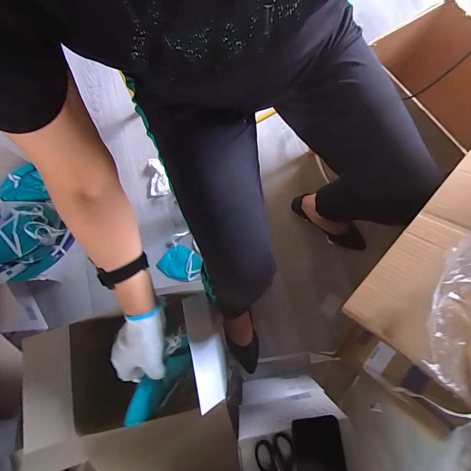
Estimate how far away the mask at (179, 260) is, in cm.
92.4
